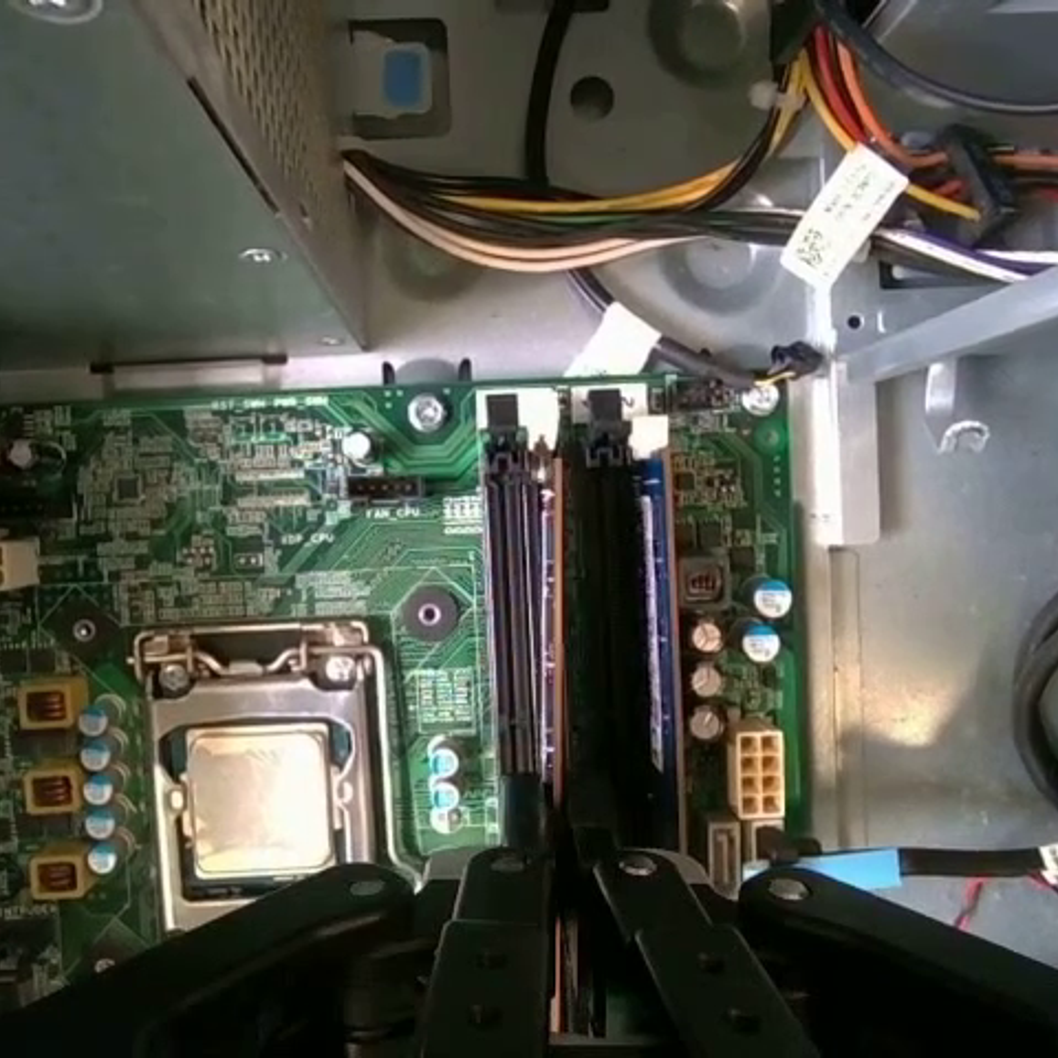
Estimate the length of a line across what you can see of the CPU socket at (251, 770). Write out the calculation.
Physical size ≈ 4.8 cm
Edge pixels: (155, 782), (381, 756)
Size in pixels = √((381 − 155)² + (782 − 756)²) = 227 px
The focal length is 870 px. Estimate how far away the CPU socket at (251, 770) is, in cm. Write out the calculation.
Depth = focal length × physical size / size in pixels = 870 × 4.8 / 227 = 18.4 cm
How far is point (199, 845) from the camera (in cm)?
18.5
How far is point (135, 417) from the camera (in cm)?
18.7
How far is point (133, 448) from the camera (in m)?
0.187
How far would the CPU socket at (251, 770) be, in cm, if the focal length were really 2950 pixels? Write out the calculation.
Depth = focal length × physical size / size in pixels = 2950 × 4.8 / 227 = 62.4 cm
